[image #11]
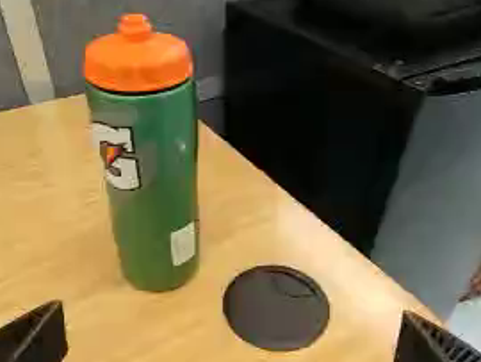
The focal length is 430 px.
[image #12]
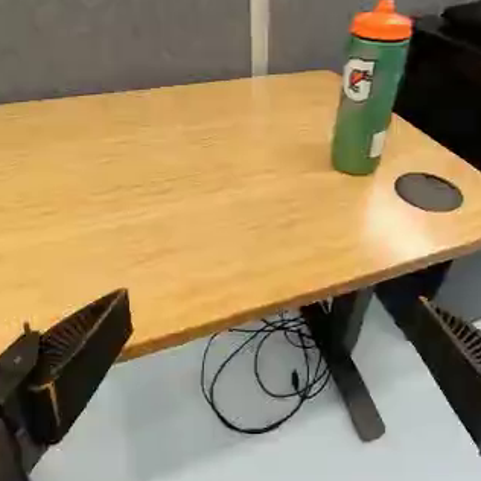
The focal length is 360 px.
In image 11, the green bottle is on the left.
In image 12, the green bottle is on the right.
